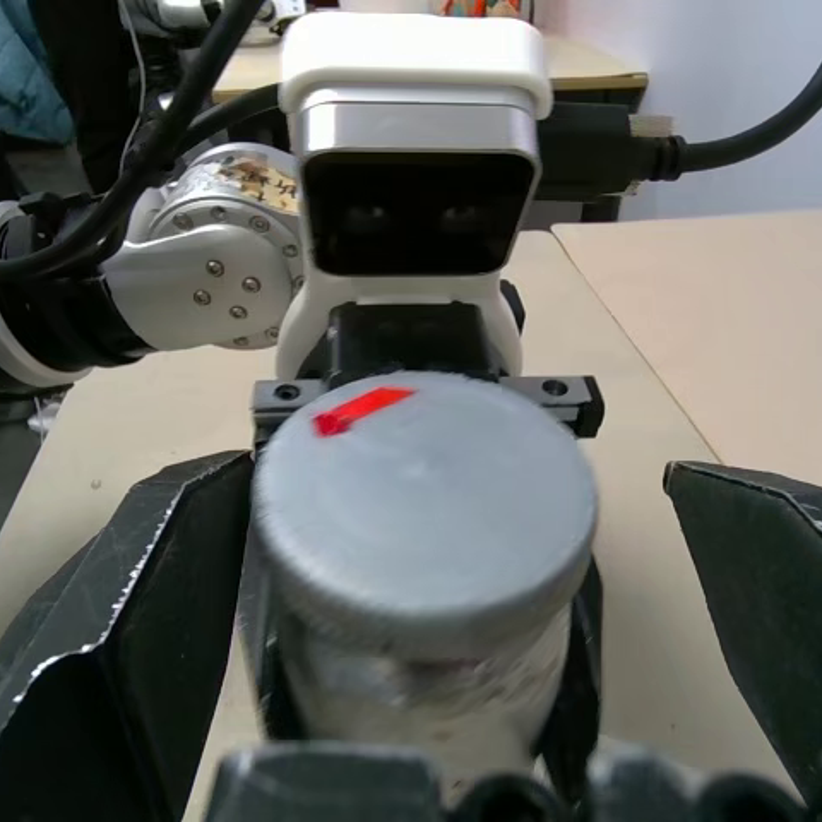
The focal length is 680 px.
(1) What's the minimum gripper opening that fits around the round grey lid in centimeters? Format: JSON
Solution: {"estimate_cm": 4.2}
(2) distance from camera to the round grey lid in centimeters? Format: JSON
Solution: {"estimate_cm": 8.0}
